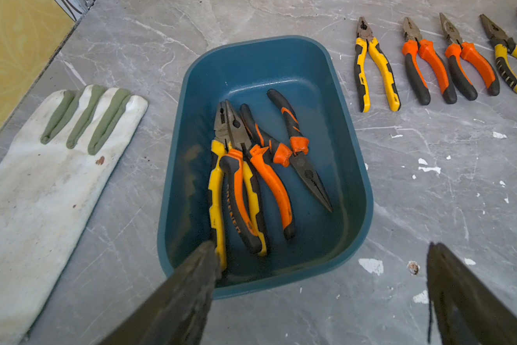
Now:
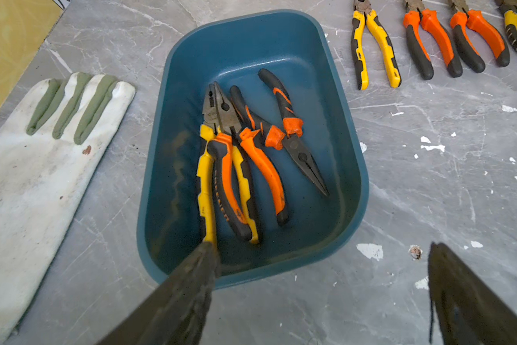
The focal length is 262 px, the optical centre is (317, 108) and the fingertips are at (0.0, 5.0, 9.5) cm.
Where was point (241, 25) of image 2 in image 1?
[253, 47]
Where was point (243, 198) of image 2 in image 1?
[253, 211]
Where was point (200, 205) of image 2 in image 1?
[211, 217]
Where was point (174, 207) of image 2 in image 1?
[187, 218]
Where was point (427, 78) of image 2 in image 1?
[424, 103]
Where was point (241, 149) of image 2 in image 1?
[251, 164]
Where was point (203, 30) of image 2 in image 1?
[218, 51]
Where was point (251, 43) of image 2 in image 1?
[261, 64]
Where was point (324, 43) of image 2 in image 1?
[331, 67]
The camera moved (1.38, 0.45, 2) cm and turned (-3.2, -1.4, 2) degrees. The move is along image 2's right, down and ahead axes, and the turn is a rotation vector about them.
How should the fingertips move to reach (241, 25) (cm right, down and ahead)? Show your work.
In image 1: (253, 47)
Lens distortion: small
Corrected for the turn = (253, 47) rotated by (3.2, 1.4, -2) degrees = (257, 34)
Shift in x = 257 - 241 = 16 px
Pixels from centre = 257 - 317 = -60 px
Depth = (focal length · move right - pixels from centre · move ahead) / shift = (262 · 1.38 - (-60) · 2) / 16 = (361.56 - (-120)) / 16 = 481.56 / 16 = 30.1 cm
Right of the camera ≈ -8.8 cm
Down from the camera ≈ -8.9 cm
Offset = (right, down, depth) - fingertips = (-8.8, -8.9, 30.1) - (0.0, 5.0, 9.5) = (-8.8, -13.9, 20.6) cm
Between the fingers? no
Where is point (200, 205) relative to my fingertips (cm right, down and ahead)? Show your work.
In image 1: (211, 217)
Lens distortion: small
Corrected for the turn = (211, 217) rotated by (3.2, 1.4, -2) degrees = (224, 203)
Shift in x = 224 - 200 = 24 px
Pixels from centre = 224 - 317 = -93 px
Depth = (focal length · move right - pixels from centre · move ahead) / shift = (262 · 1.38 - (-93) · 2) / 24 = (361.56 - (-186)) / 24 = 547.56 / 24 = 22.8 cm
Right of the camera ≈ -10.3 cm
Down from the camera ≈ 7.9 cm
Offset = (right, down, depth) - fingertips = (-10.3, 7.9, 22.8) - (0.0, 5.0, 9.5) = (-10.3, 2.9, 13.3) cm
Between the fingers? no
